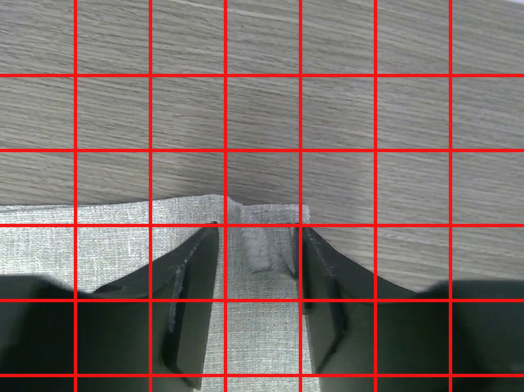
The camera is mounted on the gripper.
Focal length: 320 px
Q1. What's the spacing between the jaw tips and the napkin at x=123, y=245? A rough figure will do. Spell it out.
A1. Seven centimetres

